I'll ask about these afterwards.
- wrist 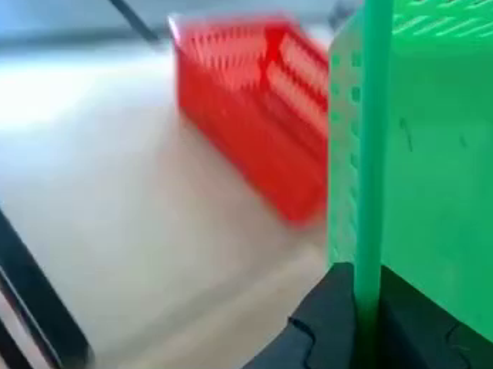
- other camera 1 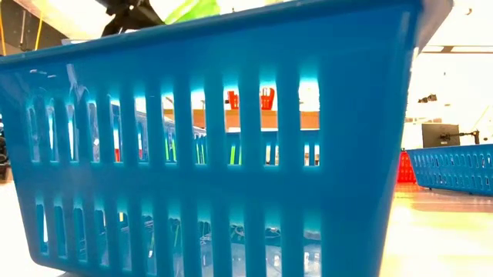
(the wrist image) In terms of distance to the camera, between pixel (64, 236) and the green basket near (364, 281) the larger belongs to pixel (64, 236).
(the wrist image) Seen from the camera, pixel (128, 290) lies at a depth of 40.9 cm.
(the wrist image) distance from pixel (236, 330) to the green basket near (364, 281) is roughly 34.7 cm
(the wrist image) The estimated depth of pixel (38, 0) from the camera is 220.0 cm.
